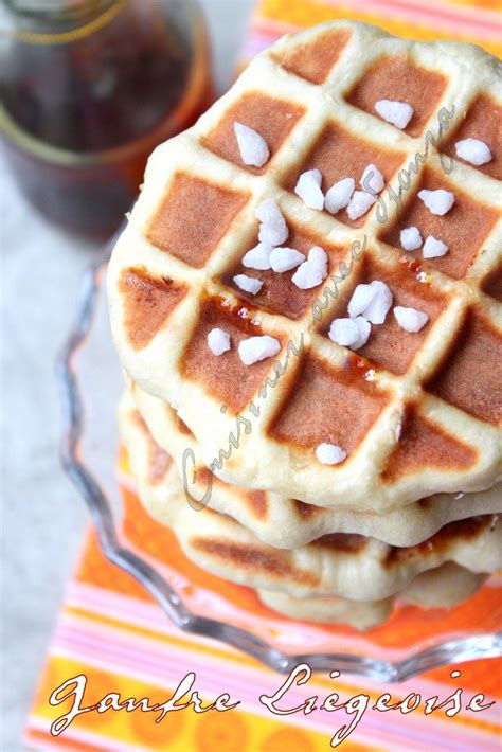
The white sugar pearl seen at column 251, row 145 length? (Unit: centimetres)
1.3 cm
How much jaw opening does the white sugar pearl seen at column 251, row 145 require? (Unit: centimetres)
0.6 cm
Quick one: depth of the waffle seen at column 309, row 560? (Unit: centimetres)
40.9 cm
